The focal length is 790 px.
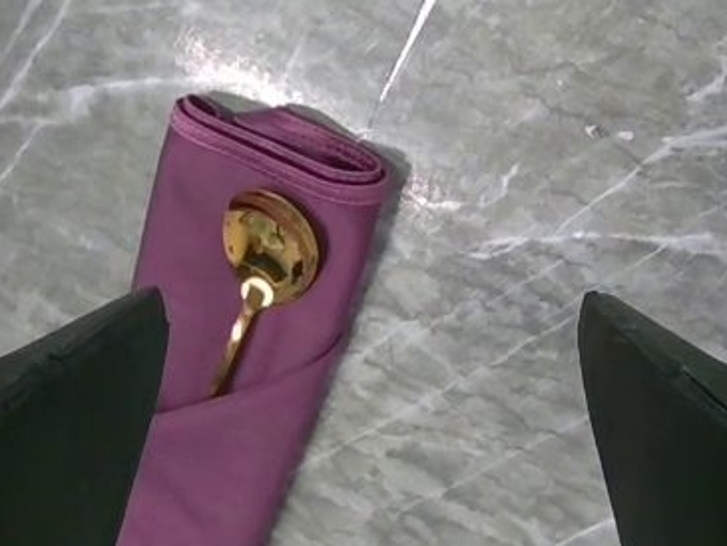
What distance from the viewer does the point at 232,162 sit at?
0.281 meters

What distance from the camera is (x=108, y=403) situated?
12.5cm

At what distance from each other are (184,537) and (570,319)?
7.42 inches

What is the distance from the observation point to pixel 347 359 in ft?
1.027

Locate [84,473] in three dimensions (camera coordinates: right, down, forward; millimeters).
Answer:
(-40, 29, 117)

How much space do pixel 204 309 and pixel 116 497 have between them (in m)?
0.188

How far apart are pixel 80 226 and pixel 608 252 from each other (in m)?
0.219

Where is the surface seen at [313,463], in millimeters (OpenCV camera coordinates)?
(-20, 79, 334)

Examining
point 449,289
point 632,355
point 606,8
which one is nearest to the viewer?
point 632,355

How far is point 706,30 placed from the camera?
231mm

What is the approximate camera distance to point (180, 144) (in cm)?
29.0

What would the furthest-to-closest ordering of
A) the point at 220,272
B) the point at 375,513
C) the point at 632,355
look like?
1. the point at 375,513
2. the point at 220,272
3. the point at 632,355

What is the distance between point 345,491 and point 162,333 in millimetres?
196

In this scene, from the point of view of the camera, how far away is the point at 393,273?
294 mm

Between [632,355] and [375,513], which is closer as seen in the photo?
[632,355]

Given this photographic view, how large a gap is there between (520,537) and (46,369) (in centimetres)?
24.4

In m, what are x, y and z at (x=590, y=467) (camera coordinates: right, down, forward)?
(0.084, 0.071, 0.290)

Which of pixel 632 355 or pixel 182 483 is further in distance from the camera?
pixel 182 483

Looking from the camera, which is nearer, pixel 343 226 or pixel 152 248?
pixel 343 226

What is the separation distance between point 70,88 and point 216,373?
0.431ft

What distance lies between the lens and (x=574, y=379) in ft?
0.923

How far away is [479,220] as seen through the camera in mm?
276

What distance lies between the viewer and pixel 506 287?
0.280 m
